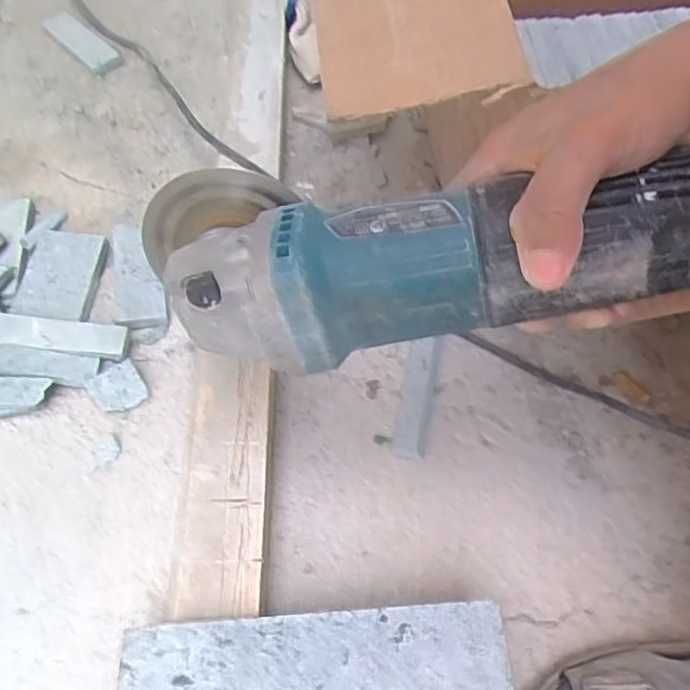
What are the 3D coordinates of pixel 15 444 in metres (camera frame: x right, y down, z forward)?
(-0.225, 0.068, 0.456)

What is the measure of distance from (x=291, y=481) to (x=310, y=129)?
1.134 ft

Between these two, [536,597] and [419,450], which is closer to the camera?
[536,597]

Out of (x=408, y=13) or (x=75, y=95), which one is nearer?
(x=408, y=13)

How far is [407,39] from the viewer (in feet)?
1.243

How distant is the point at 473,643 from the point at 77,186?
1.608ft

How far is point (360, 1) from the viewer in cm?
39.7

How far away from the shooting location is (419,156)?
60.9 cm

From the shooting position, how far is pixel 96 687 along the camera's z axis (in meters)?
0.378

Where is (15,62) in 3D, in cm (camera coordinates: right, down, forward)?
(-33.0, -28.1, 68.3)

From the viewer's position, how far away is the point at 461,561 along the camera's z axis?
0.417 m

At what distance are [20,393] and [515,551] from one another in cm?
34.6

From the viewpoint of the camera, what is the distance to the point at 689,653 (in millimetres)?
366

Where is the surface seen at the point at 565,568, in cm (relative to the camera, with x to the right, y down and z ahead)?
(14.0, 14.2, 41.6)

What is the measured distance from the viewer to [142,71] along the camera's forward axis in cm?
66.7

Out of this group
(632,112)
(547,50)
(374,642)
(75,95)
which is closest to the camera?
(632,112)

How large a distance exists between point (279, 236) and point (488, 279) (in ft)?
0.293

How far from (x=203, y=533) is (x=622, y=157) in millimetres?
293

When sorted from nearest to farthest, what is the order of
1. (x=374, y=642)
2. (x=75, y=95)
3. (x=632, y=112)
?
(x=632, y=112)
(x=374, y=642)
(x=75, y=95)

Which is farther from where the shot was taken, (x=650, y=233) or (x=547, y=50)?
(x=547, y=50)

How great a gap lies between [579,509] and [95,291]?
393 mm

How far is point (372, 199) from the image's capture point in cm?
59.0

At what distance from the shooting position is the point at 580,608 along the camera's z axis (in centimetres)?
40.3
